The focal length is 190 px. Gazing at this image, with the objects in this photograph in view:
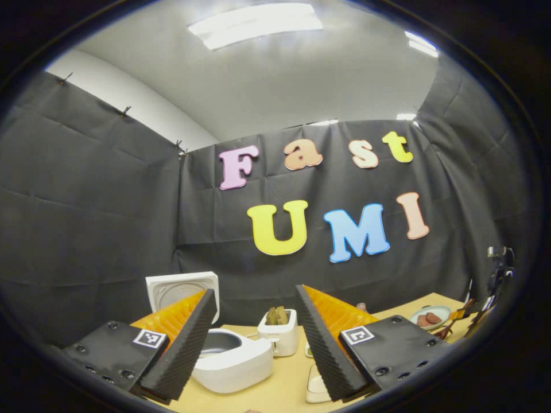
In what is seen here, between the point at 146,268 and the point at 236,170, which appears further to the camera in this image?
the point at 236,170

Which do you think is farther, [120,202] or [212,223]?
[212,223]

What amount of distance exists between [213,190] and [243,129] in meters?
2.256

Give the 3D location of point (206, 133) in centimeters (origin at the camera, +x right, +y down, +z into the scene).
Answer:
(-121.0, -153.0, 292.3)

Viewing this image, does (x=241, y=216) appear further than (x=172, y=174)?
No

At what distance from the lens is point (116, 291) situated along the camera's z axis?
56.6cm

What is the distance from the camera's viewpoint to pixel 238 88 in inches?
78.90

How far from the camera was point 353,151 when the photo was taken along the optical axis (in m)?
1.070

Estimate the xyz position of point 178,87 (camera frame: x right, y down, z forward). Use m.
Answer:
(-1.256, -1.899, 1.752)

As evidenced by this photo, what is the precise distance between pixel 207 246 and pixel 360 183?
3.392 feet

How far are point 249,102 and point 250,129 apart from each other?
0.706 meters

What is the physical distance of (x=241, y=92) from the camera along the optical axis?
207.5cm

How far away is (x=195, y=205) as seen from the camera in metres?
1.201

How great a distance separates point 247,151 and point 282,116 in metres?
1.854

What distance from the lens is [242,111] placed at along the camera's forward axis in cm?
249.0

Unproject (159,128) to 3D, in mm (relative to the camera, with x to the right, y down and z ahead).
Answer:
(-1410, -1124, 1751)

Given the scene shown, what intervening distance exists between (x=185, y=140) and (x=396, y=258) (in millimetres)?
2836

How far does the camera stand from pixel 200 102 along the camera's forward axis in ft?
7.116

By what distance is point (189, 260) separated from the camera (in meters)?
1.049

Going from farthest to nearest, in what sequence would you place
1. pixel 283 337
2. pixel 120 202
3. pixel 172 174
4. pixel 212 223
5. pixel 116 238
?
pixel 172 174, pixel 212 223, pixel 120 202, pixel 116 238, pixel 283 337

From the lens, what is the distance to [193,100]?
2097 mm

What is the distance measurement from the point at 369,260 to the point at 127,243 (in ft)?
4.380

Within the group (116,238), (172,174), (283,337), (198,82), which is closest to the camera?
(283,337)
